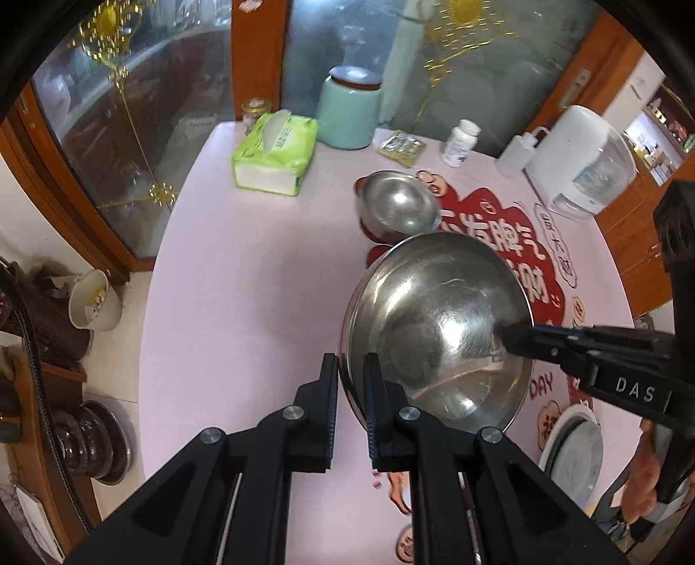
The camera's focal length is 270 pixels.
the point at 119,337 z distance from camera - 34.8 inches
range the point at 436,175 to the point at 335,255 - 10.9 inches
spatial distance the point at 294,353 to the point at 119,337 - 45.4 inches
